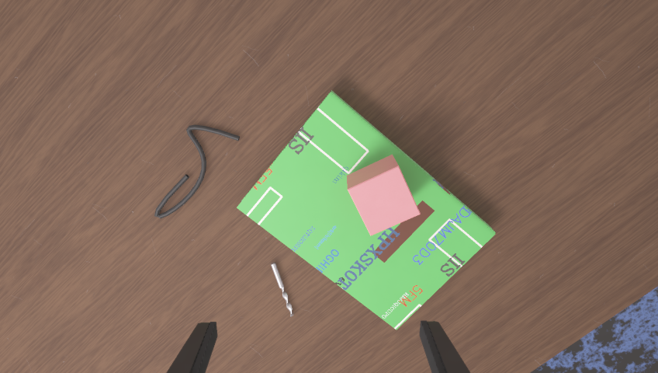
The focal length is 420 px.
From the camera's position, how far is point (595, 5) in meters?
0.335

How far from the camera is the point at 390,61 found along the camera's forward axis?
1.153ft

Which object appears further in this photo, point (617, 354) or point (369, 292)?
point (617, 354)

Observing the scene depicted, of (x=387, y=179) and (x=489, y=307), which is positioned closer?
(x=387, y=179)

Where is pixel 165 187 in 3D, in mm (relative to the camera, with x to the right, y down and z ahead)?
(-150, 0, 387)

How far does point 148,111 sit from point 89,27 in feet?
0.262

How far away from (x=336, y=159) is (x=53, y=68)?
0.252 metres

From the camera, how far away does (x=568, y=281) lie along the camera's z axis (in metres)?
0.403

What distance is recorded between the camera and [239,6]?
34.3 centimetres

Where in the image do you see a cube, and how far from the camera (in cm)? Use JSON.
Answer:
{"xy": [382, 195], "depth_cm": 32.0}

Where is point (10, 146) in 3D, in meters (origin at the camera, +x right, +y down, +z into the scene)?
(-0.286, -0.036, 0.381)

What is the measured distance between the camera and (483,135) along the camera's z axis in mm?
366

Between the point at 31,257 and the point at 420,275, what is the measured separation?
1.223 ft

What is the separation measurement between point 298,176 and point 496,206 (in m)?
0.181

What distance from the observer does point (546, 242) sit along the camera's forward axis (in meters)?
0.393

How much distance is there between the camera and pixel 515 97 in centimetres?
35.7

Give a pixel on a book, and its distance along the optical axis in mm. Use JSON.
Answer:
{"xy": [336, 228], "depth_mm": 374}

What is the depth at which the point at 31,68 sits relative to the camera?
0.361 metres
